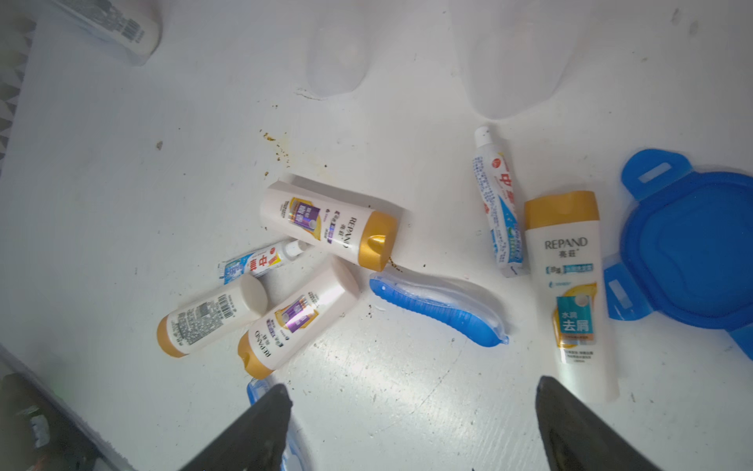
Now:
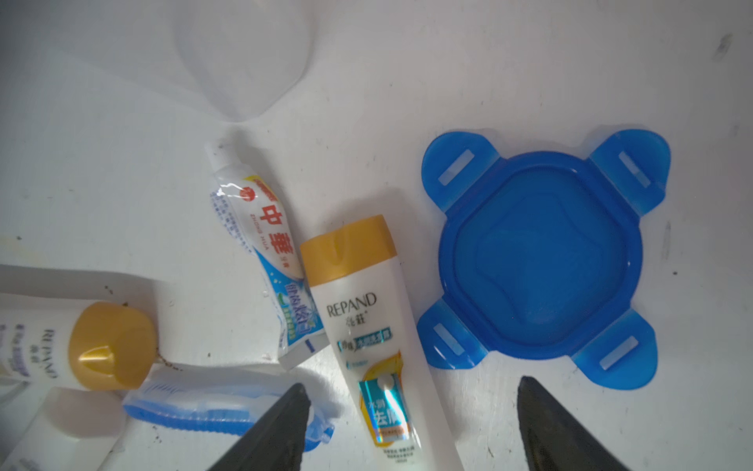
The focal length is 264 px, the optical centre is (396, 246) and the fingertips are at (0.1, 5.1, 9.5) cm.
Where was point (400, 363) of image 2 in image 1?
[594, 290]
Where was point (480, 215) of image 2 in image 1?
[669, 209]
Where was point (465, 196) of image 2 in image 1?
[659, 193]
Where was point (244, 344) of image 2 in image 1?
[451, 264]
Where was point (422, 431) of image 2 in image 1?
[600, 345]
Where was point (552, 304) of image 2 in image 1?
[719, 286]
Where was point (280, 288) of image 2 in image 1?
[510, 224]
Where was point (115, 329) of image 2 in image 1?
[389, 228]
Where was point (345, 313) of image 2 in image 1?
[560, 248]
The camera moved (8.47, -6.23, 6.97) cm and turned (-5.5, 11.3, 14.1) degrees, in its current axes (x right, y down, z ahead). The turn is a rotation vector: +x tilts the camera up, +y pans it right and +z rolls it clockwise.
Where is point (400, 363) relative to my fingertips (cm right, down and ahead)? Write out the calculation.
Match in image 1: (594, 290)
Lens distortion: small
Without the rotation = (594, 290) rotated by (5.5, -11.3, -14.1) degrees = (523, 223)
Shift in y = 223 − 363 = -140 px
Pixels from centre = 223 − 246 = -23 px
Depth = (focal length × move down − pixels from centre × move ahead) / shift = (264 × (-6.23) − (-23) × 6.97) / (-140) = (-1644.72 − (-160.31)) / (-140) = -1484.41 / (-140) = 10.6 cm
Right of the camera ≈ 0.1 cm
Down from the camera ≈ 4.4 cm
Offset = (right, down, depth) − fingertips = (0.1, 4.4, 10.6) − (0.1, 5.1, 9.5) = (0.0, -0.7, 1.1) cm
Would closing now pinch that exact spot? maybe
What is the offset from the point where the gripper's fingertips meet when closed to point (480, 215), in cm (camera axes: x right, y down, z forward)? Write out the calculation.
Match in image 1: (669, 209)
Lens distortion: small
Without the rotation = (669, 209) rotated by (5.5, -11.3, -14.1) degrees = (567, 139)
Shift in x = 567 − 480 = 87 px
Pixels from centre = 567 − 396 = 171 px
Depth = (focal length × move right − pixels from centre × move ahead) / shift = (264 × 8.47 − 171 × 6.97) / 87 = (2236.08 − 1191.87) / 87 = 1044.21 / 87 = 12.0 cm
Right of the camera = (x − centre x) × depth / focal length = (480 − 396) × 12.0 / 264 = 3.8 cm
Down from the camera = (y − centre y) × depth / focal length = (215 − 246) × 12.0 / 264 = -1.4 cm
Offset = (right, down, depth) − fingertips = (3.8, -1.4, 12.0) − (0.1, 5.1, 9.5) = (3.7, -6.5, 2.5) cm
Would closing now pinch that exact spot? no
